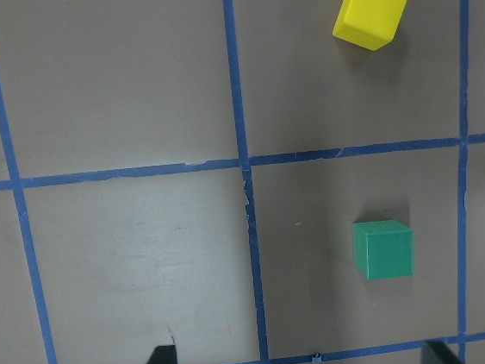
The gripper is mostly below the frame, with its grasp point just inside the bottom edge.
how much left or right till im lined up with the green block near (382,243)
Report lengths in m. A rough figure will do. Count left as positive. -0.10
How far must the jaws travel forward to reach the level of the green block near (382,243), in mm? 243
